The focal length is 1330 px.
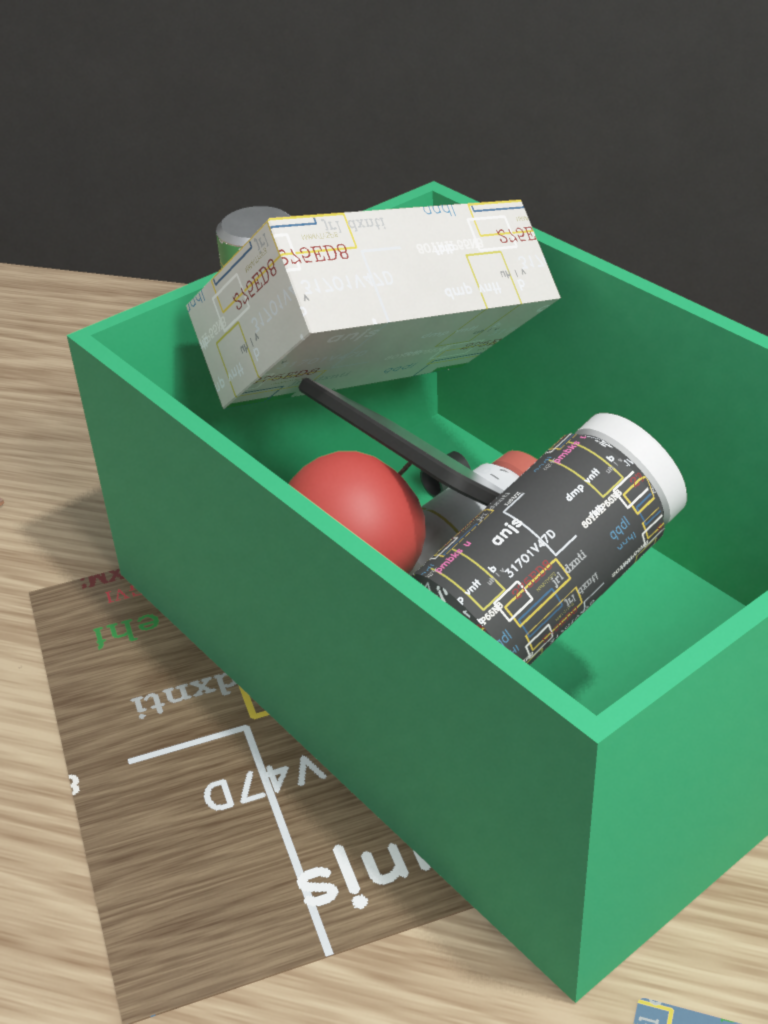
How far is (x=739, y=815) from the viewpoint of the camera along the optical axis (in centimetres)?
60.1

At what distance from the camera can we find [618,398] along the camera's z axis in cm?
76.7

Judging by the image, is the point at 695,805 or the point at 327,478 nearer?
the point at 695,805

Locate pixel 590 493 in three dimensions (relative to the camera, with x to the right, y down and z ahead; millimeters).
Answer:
(90, -8, 577)

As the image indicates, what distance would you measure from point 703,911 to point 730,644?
0.171 m

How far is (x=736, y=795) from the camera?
0.586m

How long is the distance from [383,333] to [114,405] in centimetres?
14.6

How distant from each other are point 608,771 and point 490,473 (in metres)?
0.252

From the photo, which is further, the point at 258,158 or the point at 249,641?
the point at 258,158

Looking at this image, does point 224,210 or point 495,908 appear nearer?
point 495,908

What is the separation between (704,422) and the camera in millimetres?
720

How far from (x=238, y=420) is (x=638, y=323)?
24.4 centimetres

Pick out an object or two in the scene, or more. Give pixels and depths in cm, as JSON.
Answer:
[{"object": "phone", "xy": [404, 444], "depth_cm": 62.7}]

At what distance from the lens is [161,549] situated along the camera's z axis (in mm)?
734

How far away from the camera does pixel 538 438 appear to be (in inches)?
33.21

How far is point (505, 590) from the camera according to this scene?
56.1 centimetres

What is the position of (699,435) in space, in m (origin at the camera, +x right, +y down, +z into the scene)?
(0.173, -0.042, 0.728)

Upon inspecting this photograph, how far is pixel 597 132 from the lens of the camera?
1116 mm
